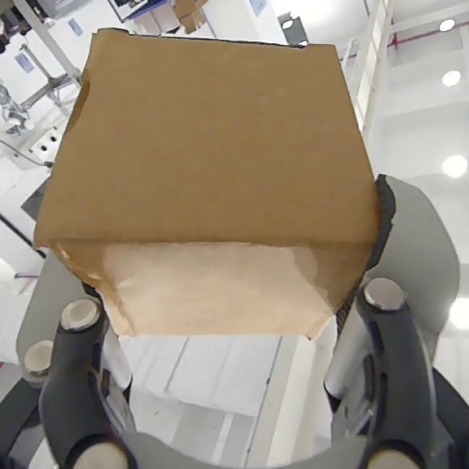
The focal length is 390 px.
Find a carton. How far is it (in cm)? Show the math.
Location: (205, 162)
Edges: (49, 177), (378, 202)
Size in pixels = √((378 − 49)² + (202 − 177)²) = 330 px
Physical size ≈ 8.0 cm
Distance = focal length × physical size / size in pixels = 390 × 8.0 / 330 = 9.5 cm
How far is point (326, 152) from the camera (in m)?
0.106
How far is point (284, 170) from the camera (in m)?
0.101
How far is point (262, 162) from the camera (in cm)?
10.1
